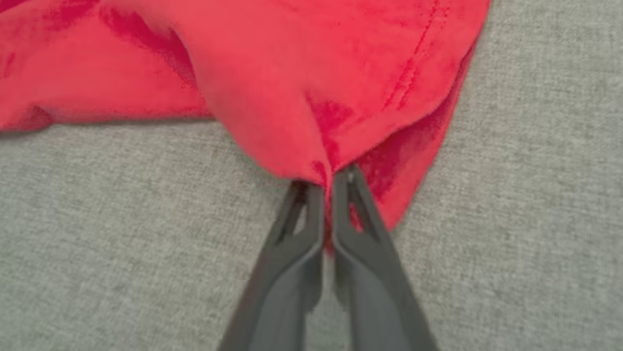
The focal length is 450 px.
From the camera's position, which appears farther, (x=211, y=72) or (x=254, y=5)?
(x=254, y=5)

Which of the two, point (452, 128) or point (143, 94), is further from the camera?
point (143, 94)

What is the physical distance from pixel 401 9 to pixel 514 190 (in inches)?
2.86

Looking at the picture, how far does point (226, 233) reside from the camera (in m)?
0.130

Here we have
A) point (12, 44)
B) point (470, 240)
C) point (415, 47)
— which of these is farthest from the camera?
point (12, 44)

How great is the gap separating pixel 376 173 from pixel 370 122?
0.56 inches

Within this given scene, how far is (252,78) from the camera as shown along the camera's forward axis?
11.4 cm

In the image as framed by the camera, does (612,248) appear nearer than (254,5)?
Yes

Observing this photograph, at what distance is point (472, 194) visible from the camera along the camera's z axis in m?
0.120

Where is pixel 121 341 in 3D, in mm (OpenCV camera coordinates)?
(-50, 44, 124)

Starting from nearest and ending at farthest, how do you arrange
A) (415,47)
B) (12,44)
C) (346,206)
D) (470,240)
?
(346,206), (470,240), (415,47), (12,44)

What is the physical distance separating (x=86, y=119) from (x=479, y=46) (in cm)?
13.6

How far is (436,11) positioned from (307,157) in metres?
0.079

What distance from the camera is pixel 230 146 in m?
0.143

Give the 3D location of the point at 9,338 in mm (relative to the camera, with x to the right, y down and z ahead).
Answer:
(-86, 47, 132)

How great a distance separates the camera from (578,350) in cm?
10.0

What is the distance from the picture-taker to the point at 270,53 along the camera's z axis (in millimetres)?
121

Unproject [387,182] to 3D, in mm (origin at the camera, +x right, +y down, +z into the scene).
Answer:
(21, 2, 122)

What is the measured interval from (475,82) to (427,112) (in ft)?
0.077

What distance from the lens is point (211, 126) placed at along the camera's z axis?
148mm

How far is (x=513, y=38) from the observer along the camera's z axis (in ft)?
0.464

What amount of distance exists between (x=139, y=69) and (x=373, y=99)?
0.087 m

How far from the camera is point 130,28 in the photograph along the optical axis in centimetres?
17.0
